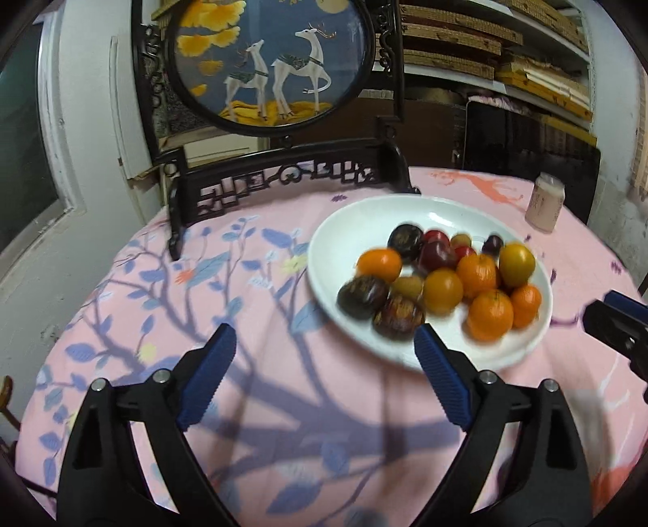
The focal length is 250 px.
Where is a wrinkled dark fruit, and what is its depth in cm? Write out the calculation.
Position in the image: (361, 297)
Edge pixels: (349, 282), (378, 309)
Size in pixels = √((378 - 349)² + (309 - 282)²) = 40 px
Physical size ≈ 3.1 cm
Depth = focal length × physical size / size in pixels = 250 × 3.1 / 40 = 19.4 cm
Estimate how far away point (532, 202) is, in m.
0.313
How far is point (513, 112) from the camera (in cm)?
71.2
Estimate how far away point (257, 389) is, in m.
0.159
